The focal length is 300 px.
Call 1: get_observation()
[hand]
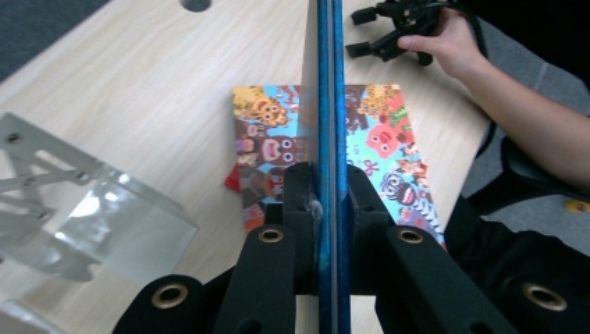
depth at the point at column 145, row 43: 44 cm
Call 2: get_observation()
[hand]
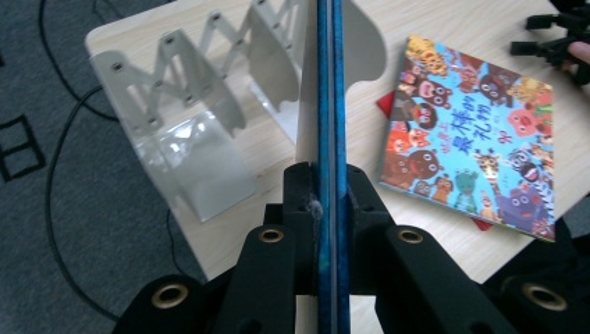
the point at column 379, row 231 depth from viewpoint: 8 cm
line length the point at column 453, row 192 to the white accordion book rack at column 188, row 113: 38 cm
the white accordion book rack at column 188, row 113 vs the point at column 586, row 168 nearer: the white accordion book rack at column 188, row 113
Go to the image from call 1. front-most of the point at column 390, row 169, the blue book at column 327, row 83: the blue book at column 327, row 83
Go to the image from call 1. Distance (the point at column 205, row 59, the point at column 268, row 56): 9 cm
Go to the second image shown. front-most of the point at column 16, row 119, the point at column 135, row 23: the point at column 135, row 23
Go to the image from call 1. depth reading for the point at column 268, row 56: 47 cm
